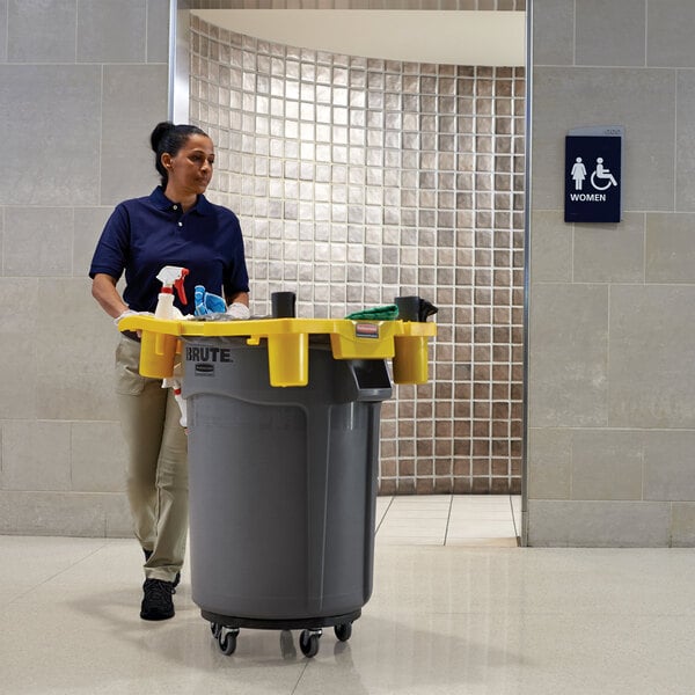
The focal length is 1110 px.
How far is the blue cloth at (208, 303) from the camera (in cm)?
297.1
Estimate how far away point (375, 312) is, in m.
2.666
